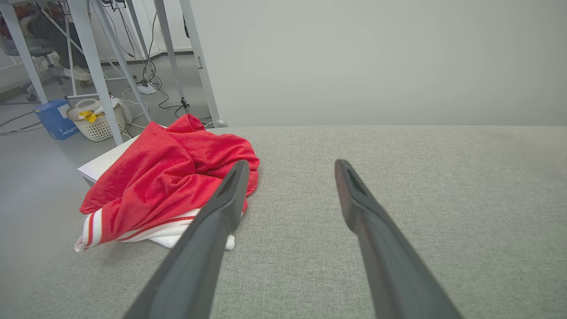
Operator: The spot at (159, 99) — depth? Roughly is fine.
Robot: 143 cm.
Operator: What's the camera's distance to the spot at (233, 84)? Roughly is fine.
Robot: 63 cm.
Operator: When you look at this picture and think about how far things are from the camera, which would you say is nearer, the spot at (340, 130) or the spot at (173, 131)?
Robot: The spot at (173, 131).
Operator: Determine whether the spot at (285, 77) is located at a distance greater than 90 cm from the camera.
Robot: No.
